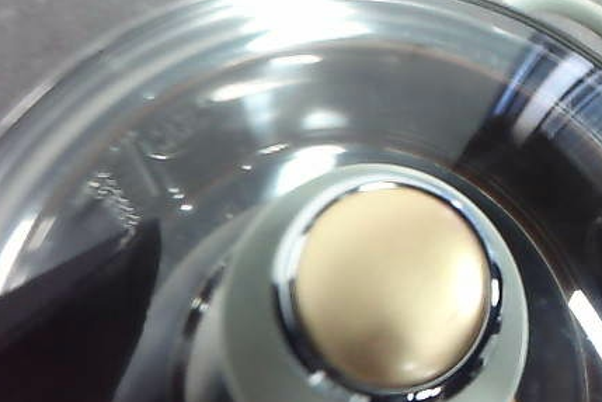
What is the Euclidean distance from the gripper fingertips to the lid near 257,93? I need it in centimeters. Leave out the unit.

10.8

